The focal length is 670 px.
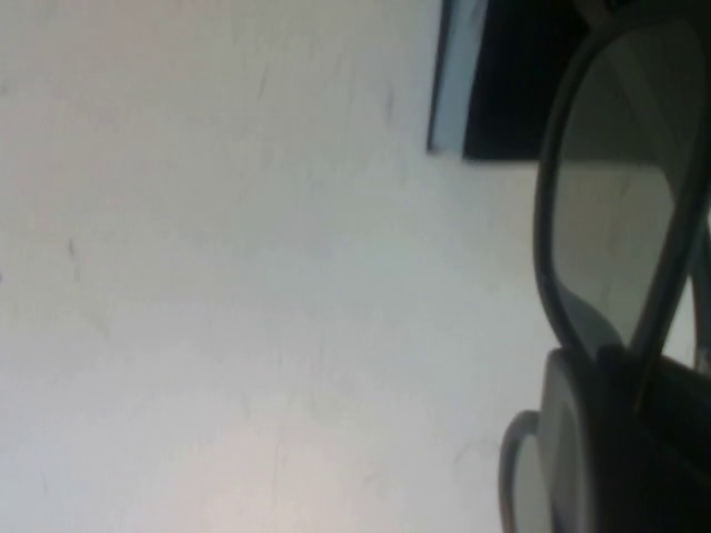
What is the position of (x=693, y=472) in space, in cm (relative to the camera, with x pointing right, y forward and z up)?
(4.0, 8.0, -2.2)

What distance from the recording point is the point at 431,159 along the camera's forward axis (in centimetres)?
22.9

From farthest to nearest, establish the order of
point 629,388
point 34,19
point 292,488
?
point 292,488
point 34,19
point 629,388

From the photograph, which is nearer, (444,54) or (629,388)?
(629,388)

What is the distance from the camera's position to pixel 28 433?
0.238 meters

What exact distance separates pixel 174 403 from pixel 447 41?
154 mm

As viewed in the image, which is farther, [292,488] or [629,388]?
[292,488]

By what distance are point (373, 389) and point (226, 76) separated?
0.122 m

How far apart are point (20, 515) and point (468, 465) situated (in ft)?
0.549

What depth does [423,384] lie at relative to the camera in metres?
0.254

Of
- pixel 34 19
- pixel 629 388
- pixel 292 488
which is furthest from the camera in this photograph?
pixel 292 488

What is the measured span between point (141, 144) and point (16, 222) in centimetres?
4.8

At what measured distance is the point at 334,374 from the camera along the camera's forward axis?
0.814 ft

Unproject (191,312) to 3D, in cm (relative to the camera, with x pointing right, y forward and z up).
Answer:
(-5.6, 23.4, -1.1)

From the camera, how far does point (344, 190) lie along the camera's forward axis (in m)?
0.229

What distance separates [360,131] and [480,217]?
0.053 metres

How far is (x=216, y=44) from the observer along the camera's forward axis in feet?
0.684

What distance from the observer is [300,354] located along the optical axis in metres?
0.244

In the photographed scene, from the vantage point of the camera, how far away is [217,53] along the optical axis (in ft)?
0.686

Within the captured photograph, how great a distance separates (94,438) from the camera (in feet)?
0.793

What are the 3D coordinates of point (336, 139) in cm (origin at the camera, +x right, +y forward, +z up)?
(-0.6, 22.3, 4.7)

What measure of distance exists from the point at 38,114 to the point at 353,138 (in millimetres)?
97
